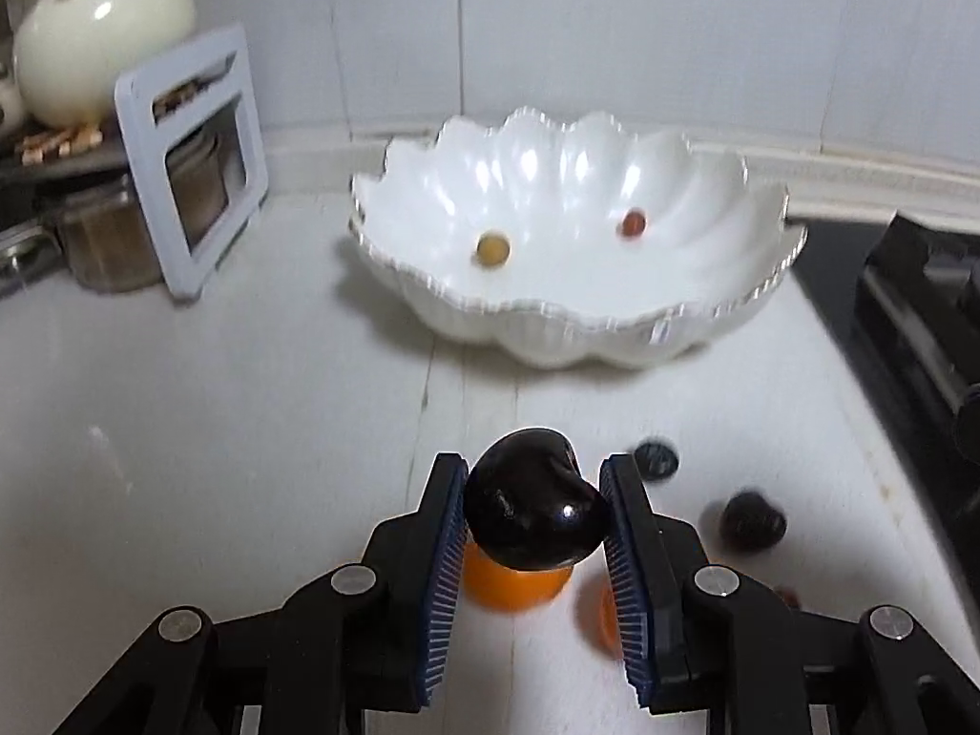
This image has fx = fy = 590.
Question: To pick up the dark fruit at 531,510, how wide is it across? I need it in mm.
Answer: 24

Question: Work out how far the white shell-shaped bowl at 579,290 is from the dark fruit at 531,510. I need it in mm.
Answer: 282

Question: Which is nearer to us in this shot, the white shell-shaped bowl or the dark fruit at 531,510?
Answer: dark fruit

